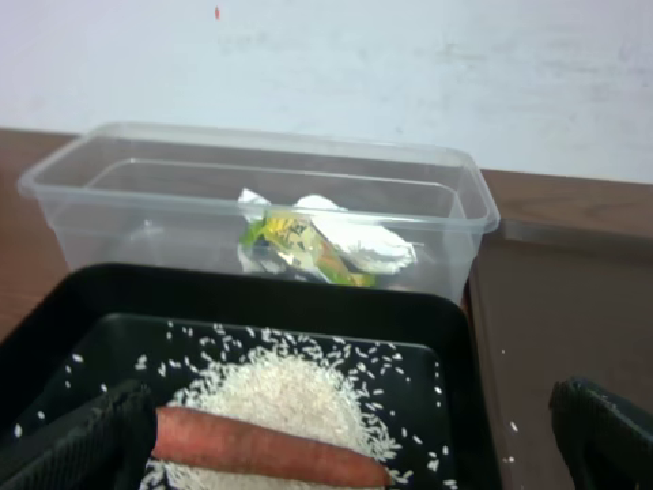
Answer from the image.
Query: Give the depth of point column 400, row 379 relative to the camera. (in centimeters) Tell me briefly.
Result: The camera sees point column 400, row 379 at a depth of 29.2 centimetres.
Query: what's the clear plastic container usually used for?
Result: storing or carrying food
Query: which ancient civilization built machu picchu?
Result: the inca built machu picchu in the 15th century.
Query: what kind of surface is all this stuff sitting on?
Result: it's sitting on a dark brown surface that looks like a wooden table.
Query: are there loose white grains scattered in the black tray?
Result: yes, there are white grains scattered around in it.
